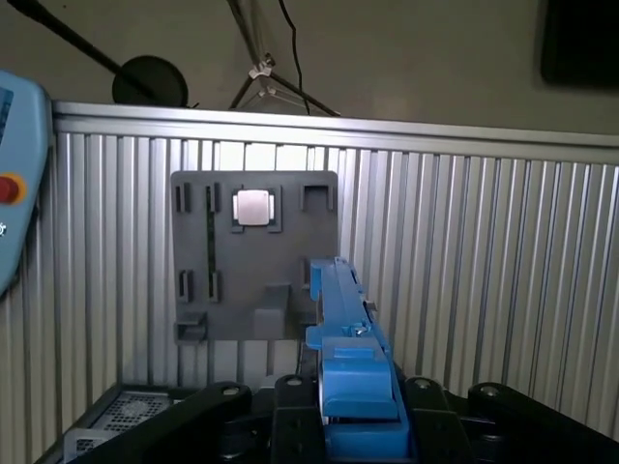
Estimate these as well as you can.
the disk at x=340, y=301-the slatted table at x=464, y=251 closer to camera:
disk
closer one (the surface at x=495, y=107, the grey tray at x=253, y=291):
grey tray at x=253, y=291
the chip at x=253, y=207 distance from lens (centimetres):
46.1
the surface at x=329, y=78 depth value (centimetres):
127.7
the chip at x=253, y=207 ↔ the slatted table at x=464, y=251 distance (centimetres):
27.7
camera range to the surface at x=377, y=39 (centimetres):
128.3
depth reading for the surface at x=480, y=175 (centimetres):
49.3
real distance the surface at x=82, y=68 to the grey tray at x=253, y=291 (centimetres):
119.8
